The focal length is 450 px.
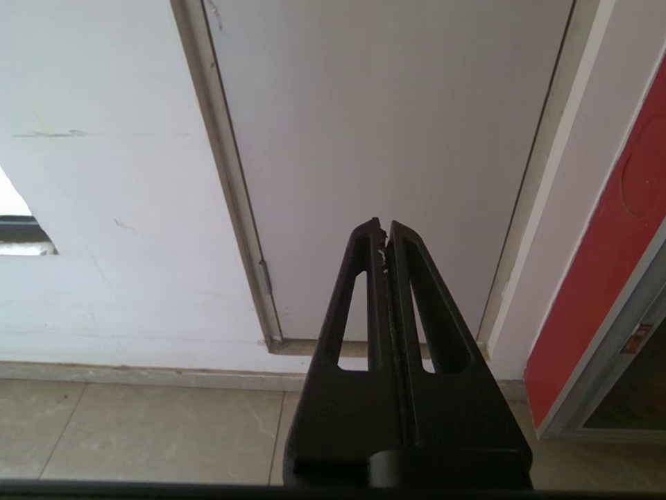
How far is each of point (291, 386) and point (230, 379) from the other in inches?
6.69

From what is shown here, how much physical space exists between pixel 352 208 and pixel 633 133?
0.468m

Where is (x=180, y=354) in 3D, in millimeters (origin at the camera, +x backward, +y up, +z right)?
(-1244, -280, -404)

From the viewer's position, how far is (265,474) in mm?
1136

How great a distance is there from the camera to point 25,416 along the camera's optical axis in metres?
1.311

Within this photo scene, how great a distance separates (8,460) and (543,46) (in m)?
1.538

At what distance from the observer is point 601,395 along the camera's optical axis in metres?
0.863

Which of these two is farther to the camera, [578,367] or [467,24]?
[578,367]

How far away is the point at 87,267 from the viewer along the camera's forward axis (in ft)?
3.357

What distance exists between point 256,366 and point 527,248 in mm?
763

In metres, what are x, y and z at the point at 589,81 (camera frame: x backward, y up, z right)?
(-0.644, 0.241, 0.368)

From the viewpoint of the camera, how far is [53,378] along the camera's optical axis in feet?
4.509

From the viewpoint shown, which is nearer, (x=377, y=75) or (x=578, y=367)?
(x=377, y=75)

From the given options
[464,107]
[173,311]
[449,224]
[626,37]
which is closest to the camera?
[626,37]

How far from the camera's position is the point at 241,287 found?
1.027 metres

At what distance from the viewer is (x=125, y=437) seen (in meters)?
1.243

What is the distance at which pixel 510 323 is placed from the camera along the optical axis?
1.031 m

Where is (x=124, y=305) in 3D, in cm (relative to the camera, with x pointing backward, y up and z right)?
(-111.1, -13.1, -49.4)

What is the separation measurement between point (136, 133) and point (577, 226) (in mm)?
784

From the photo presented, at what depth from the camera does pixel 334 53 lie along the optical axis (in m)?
0.678

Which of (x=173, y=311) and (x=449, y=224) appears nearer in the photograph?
(x=449, y=224)

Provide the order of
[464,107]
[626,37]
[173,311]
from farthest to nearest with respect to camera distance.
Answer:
1. [173,311]
2. [464,107]
3. [626,37]

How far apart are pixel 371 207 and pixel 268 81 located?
29.2cm
